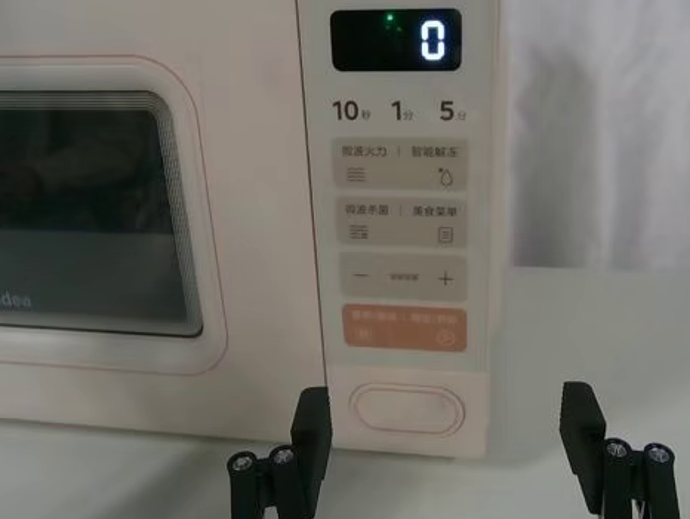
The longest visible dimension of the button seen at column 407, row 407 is 58 mm.
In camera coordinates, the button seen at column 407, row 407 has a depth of 294 mm.
